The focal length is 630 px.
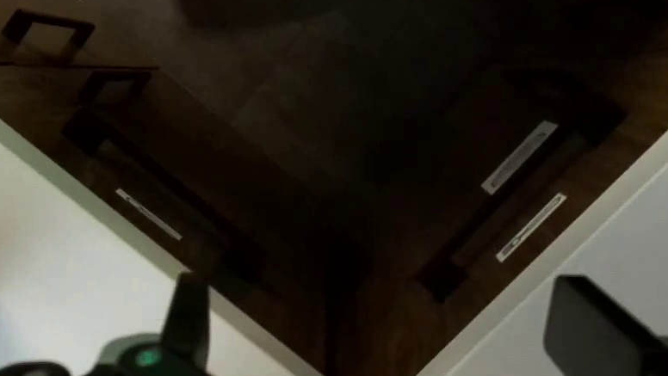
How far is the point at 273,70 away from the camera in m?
1.277

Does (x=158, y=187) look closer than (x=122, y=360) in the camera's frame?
No

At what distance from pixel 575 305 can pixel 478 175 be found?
25.42 inches

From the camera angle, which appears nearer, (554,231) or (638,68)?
(554,231)

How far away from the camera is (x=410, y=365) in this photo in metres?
0.544

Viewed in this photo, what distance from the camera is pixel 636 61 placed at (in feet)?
2.065

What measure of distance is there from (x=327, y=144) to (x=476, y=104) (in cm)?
31.4

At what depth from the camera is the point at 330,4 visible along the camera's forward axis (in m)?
1.260

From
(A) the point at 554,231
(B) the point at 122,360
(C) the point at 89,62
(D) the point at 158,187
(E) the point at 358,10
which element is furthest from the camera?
(E) the point at 358,10

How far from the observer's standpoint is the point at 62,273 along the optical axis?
1.476 feet

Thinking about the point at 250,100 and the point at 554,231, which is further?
the point at 250,100

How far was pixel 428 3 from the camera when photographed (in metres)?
1.257

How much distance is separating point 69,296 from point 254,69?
2.897 ft

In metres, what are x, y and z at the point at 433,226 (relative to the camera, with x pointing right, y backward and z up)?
(0.120, -0.795, -0.048)

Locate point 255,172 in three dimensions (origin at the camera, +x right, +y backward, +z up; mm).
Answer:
(-140, -1108, 27)

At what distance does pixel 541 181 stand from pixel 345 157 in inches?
28.22

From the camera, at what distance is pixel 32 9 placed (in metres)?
0.841

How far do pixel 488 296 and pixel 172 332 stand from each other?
0.432 metres

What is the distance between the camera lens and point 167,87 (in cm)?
106.4

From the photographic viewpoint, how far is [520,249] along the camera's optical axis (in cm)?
53.5

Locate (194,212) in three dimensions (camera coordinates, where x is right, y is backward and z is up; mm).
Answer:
(-137, -608, -24)

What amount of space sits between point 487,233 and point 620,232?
6.18 inches

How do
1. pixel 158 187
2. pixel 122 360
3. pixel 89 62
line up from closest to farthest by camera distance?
pixel 122 360 → pixel 158 187 → pixel 89 62
